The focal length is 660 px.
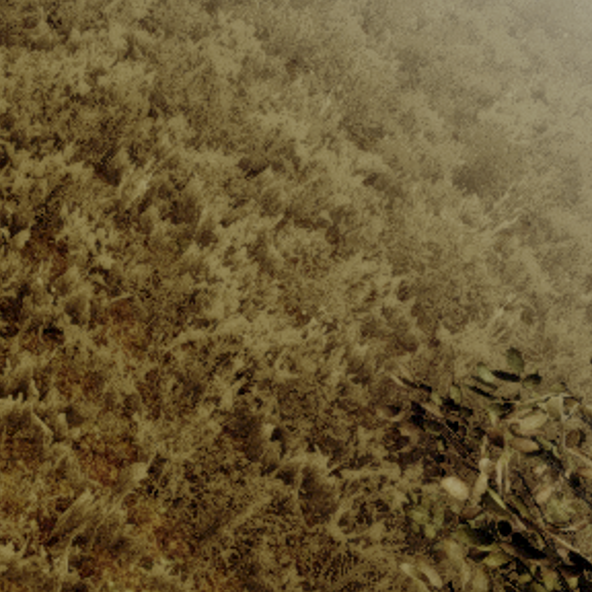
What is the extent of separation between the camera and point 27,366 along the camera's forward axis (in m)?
3.34

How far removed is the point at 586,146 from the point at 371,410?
5.70 meters

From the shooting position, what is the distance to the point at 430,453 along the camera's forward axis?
13.4 feet

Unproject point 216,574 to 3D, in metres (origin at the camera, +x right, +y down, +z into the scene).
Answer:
(-0.46, 1.47, 3.65)

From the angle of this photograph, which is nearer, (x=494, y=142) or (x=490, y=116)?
(x=494, y=142)

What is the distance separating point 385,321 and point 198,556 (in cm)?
233

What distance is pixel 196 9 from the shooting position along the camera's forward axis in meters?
6.52

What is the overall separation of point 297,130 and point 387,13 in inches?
155

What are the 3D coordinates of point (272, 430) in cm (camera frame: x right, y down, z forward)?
(-17, 76, 390)

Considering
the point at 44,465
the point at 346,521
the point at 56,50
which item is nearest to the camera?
the point at 44,465

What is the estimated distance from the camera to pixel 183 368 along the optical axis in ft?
13.3

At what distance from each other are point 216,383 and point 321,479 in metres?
0.83

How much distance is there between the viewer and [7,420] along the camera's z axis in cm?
336

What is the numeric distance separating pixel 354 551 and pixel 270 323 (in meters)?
1.34

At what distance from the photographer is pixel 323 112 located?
22.0 feet

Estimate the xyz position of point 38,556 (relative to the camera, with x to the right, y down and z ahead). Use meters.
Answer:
(-1.28, 1.28, 3.19)

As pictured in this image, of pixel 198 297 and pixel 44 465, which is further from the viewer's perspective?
pixel 198 297

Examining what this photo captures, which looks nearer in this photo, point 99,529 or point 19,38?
point 99,529

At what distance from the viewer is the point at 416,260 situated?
5681 mm

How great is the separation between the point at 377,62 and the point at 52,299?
18.8ft

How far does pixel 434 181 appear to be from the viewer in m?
7.15

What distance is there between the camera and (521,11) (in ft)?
39.7

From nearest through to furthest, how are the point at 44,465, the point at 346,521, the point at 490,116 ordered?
the point at 44,465
the point at 346,521
the point at 490,116
